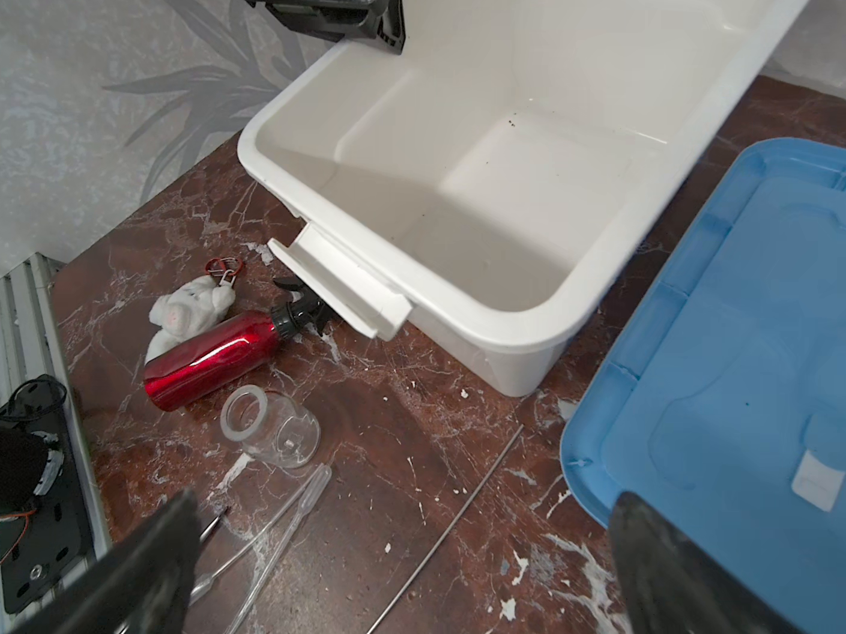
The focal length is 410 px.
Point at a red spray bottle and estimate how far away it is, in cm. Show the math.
Position in the image: (232, 347)
Opposite edges: (223, 322), (249, 370)
Apparent size = √((249 − 223)² + (370 − 322)²) = 55 px
True size ≈ 4.6 cm
Distance = focal length × true size ÷ apparent size = 410 × 4.6 ÷ 55 = 34.3 cm
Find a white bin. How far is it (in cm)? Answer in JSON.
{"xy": [480, 165], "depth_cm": 42.8}
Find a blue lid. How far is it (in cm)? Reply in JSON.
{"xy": [784, 407], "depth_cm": 25.8}
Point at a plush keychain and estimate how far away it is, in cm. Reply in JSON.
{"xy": [188, 310], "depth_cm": 38.0}
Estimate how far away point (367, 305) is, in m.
0.212
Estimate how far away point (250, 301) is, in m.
0.424
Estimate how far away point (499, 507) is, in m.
0.278
